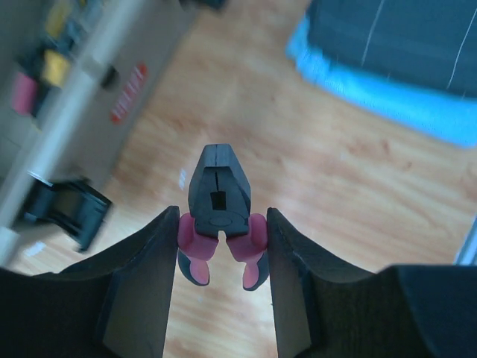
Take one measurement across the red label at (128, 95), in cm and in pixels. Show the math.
True size ≈ 7.7 cm
Endpoints: (114, 122), (145, 65)
Apparent size = √((145 − 114)² + (122 − 65)²) = 65 px
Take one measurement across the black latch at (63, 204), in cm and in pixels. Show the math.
True size ≈ 6.5 cm
Endpoints: (33, 187), (100, 226)
Apparent size = √((100 − 33)² + (226 − 187)²) = 78 px
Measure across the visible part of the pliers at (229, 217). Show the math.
True size ≈ 3.9 cm
Endpoints: (181, 217), (264, 217)
Apparent size = 264 − 181 = 83 px
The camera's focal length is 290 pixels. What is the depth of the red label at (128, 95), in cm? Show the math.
Depth = focal length × true size ÷ apparent size = 290 × 7.7 ÷ 65 = 34.4 cm
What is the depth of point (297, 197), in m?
0.392
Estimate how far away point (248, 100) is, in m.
0.396
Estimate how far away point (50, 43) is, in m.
0.393
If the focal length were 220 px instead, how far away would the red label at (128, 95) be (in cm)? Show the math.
Depth = focal length × true size ÷ apparent size = 220 × 7.7 ÷ 65 = 26.1 cm
